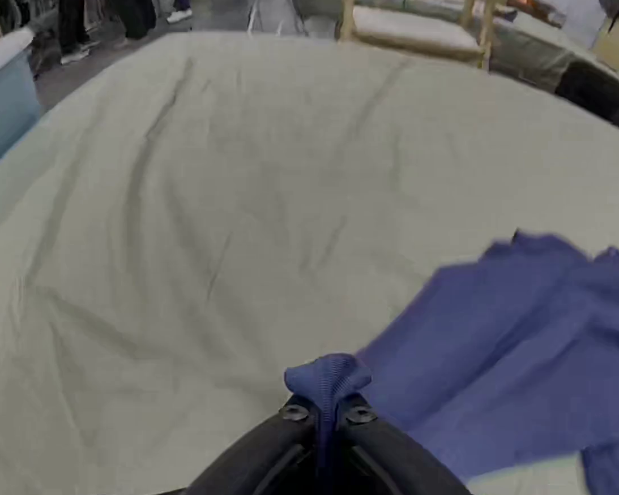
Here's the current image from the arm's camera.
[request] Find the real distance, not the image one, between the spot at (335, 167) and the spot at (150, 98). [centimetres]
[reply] Somewhere around 34.0 centimetres.
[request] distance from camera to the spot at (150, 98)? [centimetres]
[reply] It's about 44.7 centimetres away.
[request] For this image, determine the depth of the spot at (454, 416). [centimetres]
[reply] Looks like 15.7 centimetres.
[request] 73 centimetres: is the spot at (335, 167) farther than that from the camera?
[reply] No
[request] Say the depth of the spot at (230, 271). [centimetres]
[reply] That's 26.2 centimetres.
